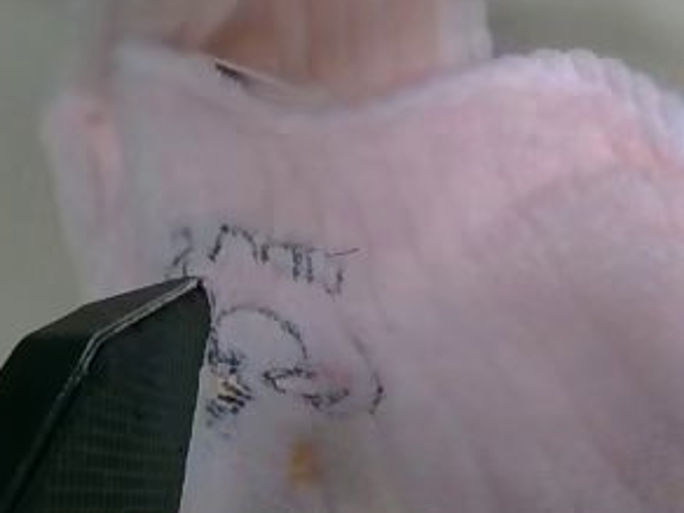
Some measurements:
The depth of the folded towel seen at (486, 364) is 14.2 centimeters.
The camera sees pixel (322, 301) at a depth of 15.0 centimeters.
The range from the camera to pixel (286, 284) is 15.1 centimeters.
For pixel (216, 5) versus pixel (532, 310), closer to the camera is pixel (532, 310).
The range from the camera to pixel (514, 390) is 13.8 centimeters.
The 3D distance between pixel (286, 284) and the folded towel seen at (486, 364) comes to 3.4 centimeters.
